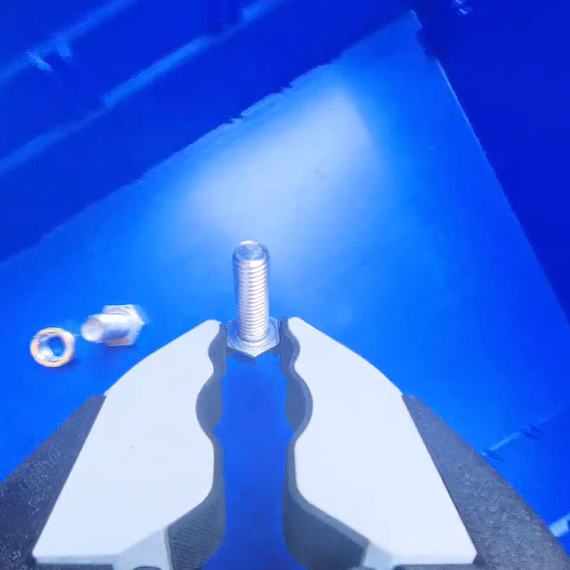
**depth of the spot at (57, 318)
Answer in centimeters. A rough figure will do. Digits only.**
17

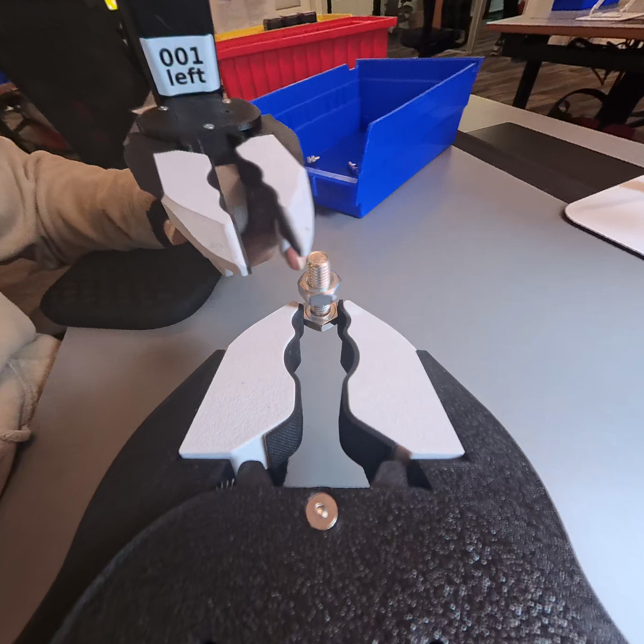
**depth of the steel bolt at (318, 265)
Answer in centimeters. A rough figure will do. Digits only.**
11

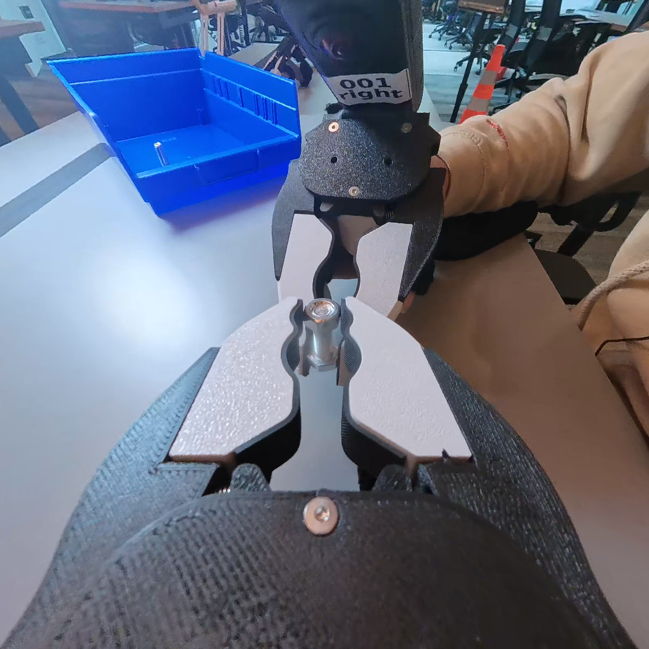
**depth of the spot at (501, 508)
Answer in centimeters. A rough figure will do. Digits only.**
6

